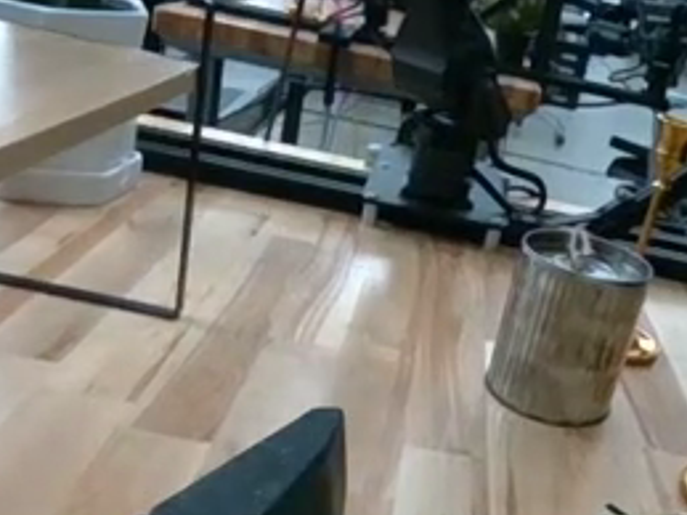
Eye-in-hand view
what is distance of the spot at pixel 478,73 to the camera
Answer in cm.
71.2 centimeters
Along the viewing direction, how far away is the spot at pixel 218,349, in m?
0.497 meters
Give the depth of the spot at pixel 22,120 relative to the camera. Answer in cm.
32.2 centimeters
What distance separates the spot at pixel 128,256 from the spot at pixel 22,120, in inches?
11.3 inches
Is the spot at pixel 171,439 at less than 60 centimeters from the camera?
Yes
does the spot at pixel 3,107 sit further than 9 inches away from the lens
Yes
